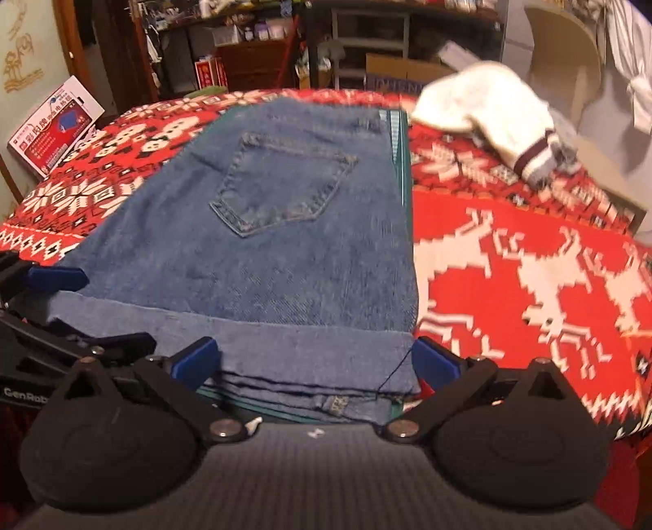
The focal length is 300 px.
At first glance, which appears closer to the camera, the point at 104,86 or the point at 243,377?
the point at 243,377

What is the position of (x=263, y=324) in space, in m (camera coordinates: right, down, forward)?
(-0.030, 0.033, 0.171)

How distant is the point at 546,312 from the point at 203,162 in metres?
0.333

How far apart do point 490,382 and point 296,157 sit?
0.256 m

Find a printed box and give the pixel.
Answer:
[57, 126]

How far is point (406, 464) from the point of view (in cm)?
4.5

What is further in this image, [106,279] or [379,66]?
[379,66]

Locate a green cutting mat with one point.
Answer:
(401, 163)

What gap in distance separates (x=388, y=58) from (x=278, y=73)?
63.9cm

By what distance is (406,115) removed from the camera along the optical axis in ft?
1.353

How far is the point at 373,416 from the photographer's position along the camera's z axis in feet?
0.454

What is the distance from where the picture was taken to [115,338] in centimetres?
12.5

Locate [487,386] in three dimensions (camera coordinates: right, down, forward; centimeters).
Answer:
(5.0, 3.5, 7.3)

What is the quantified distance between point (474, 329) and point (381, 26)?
186.3 cm

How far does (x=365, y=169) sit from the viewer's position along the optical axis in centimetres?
26.4

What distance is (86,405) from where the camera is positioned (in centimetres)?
4.9

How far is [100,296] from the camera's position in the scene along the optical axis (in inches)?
7.64

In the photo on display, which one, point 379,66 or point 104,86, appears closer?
point 379,66

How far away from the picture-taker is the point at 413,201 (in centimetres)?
26.6

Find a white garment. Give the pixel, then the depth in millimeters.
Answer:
[489, 106], 321 millimeters
